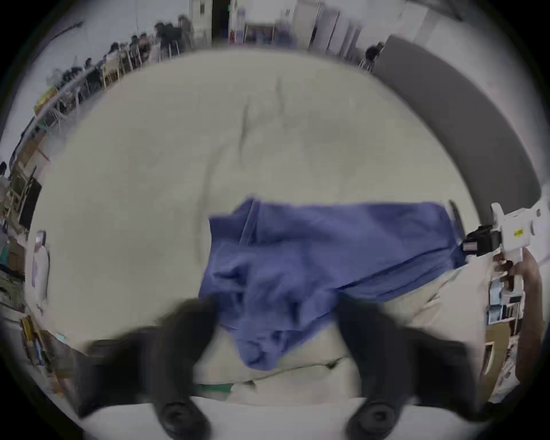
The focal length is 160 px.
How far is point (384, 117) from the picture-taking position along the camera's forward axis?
46.8 centimetres

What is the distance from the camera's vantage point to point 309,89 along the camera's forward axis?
43.2 centimetres

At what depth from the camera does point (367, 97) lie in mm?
531

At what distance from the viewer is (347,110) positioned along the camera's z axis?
16.09 inches

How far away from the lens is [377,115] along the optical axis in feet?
1.51

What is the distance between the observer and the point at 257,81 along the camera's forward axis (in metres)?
0.41

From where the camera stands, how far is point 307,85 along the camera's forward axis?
448 millimetres

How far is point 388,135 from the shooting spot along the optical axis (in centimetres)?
40.3
